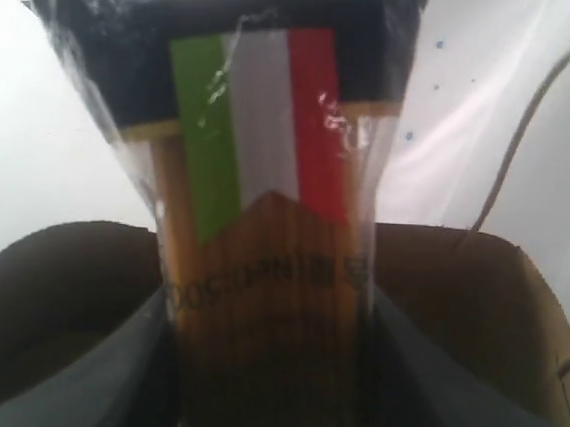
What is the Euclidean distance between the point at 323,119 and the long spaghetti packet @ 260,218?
20 mm
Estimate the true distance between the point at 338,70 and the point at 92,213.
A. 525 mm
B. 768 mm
A. 525 mm
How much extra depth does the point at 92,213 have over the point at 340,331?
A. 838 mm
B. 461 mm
B. 461 mm
